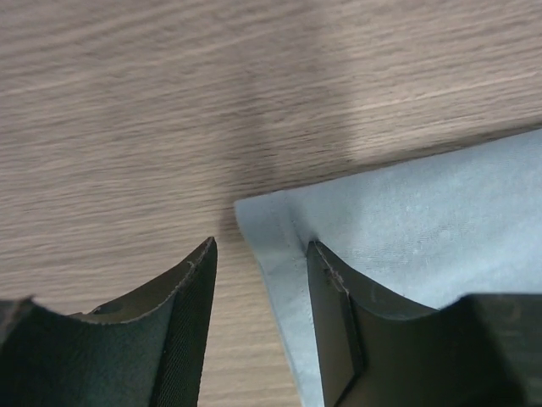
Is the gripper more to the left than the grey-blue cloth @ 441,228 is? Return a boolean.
true
